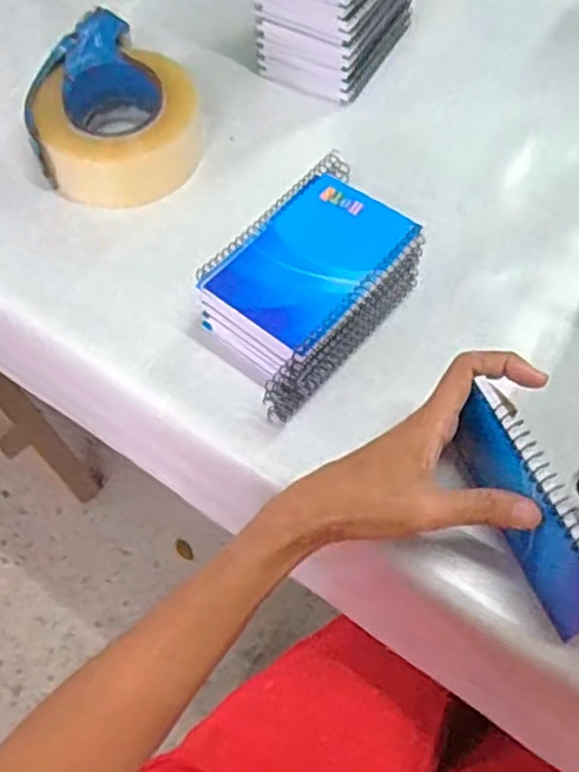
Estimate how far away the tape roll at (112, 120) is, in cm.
57.7
